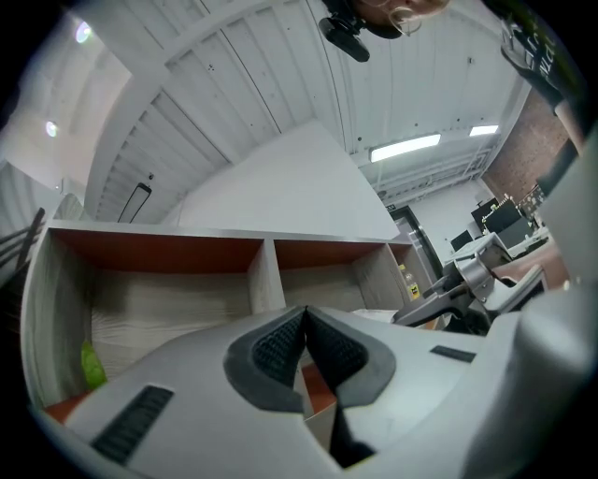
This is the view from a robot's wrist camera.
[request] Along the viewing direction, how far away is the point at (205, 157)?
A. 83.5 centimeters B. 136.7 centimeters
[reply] B. 136.7 centimeters
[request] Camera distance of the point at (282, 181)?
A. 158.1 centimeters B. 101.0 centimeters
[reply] B. 101.0 centimeters
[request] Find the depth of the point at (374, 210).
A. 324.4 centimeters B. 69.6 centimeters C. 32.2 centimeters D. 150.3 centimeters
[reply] B. 69.6 centimeters
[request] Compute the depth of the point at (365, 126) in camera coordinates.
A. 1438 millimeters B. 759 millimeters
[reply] A. 1438 millimeters
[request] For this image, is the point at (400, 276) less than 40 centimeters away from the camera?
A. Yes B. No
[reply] A. Yes
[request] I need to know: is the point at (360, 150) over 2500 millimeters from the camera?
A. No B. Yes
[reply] A. No
